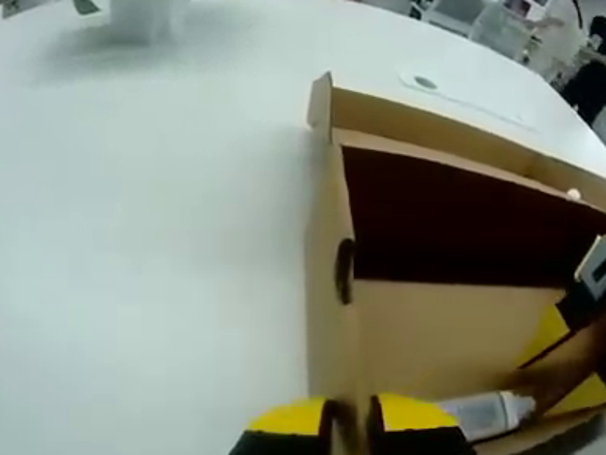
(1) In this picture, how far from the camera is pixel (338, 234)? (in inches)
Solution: Roughly 5.1 in.
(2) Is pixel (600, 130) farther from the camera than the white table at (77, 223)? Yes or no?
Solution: yes
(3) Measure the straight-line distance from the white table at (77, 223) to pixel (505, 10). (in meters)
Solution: About 3.850 m apart.
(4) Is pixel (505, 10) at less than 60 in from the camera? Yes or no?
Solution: no
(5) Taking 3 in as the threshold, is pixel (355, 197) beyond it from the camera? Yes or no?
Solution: yes
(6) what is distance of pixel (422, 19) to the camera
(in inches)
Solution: Its depth is about 81.0 in.
